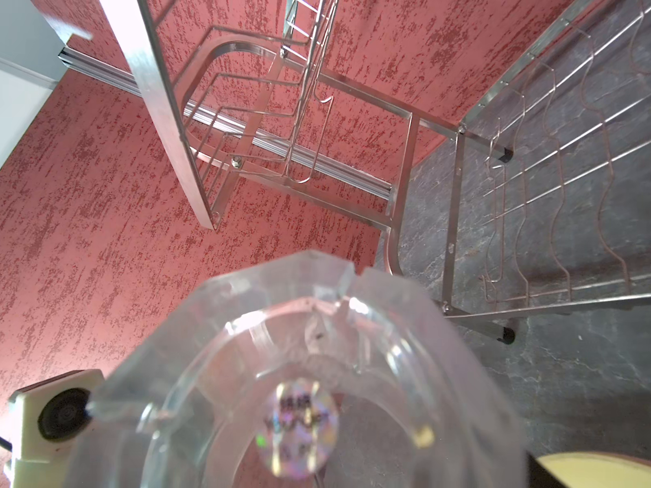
Measure point <28, 84> to point <639, 404>, straight line. [cm] Reply in plain English.

Straight line: 120.5 centimeters.

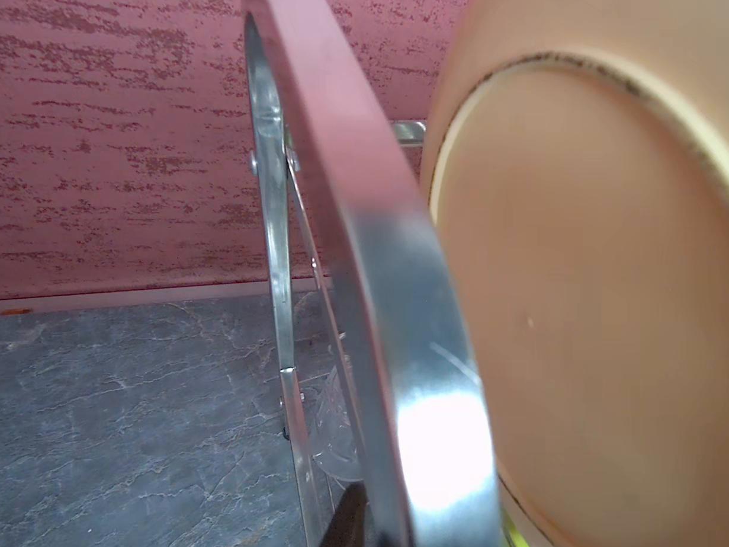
Measure point <213, 136> to point <54, 521>, straight line. [cm] Reply in plain English.

Straight line: 33.9 centimeters.

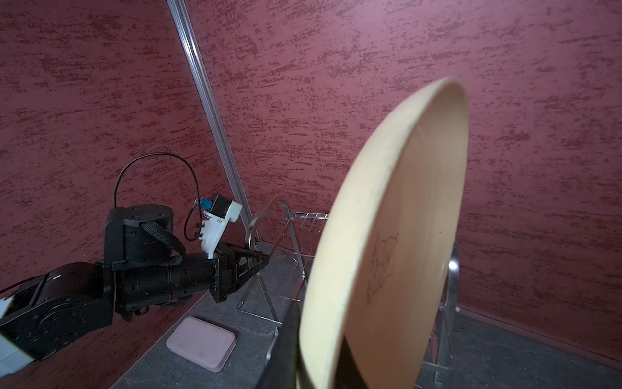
Measure point <73, 164> to point <161, 121>, straight line. [cm] Reply in plain English.

Straight line: 23.7 centimeters.

